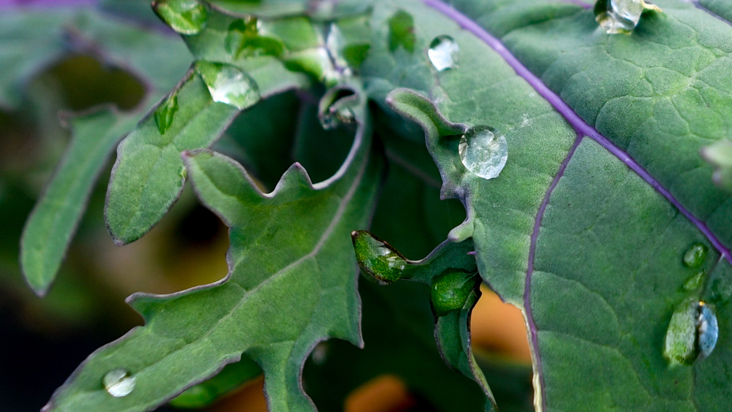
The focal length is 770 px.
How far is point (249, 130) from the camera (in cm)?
11.4
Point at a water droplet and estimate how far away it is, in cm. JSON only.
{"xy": [228, 84], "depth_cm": 8.9}
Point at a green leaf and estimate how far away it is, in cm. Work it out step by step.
Pixel: (187, 127)
Opposite edges: (110, 230), (244, 56)
Apparent size = sqrt((244 - 110)^2 + (230 - 56)^2) = 220 px
Physical size ≈ 2.4 cm
Distance from the camera = focal length * physical size / apparent size = 770 * 2.4 / 220 = 8.4 cm
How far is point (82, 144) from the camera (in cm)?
10.4
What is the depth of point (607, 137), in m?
0.08
